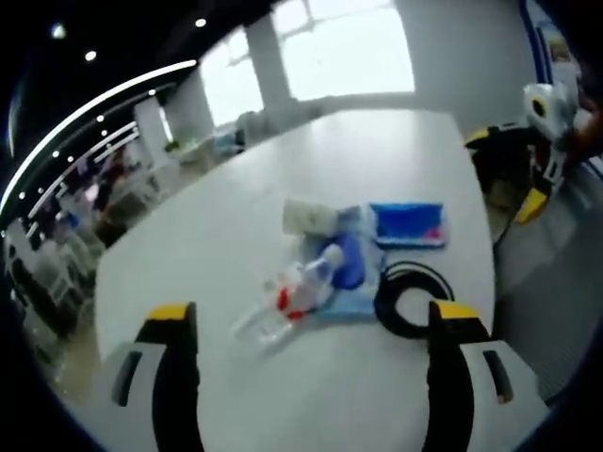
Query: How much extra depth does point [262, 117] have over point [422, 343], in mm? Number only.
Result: 1984
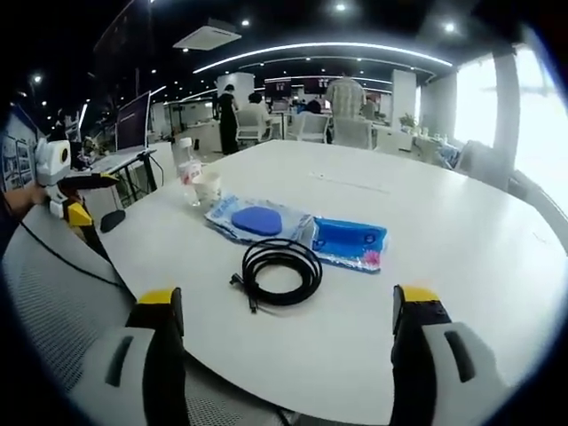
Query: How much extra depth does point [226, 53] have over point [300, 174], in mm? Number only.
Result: 2818
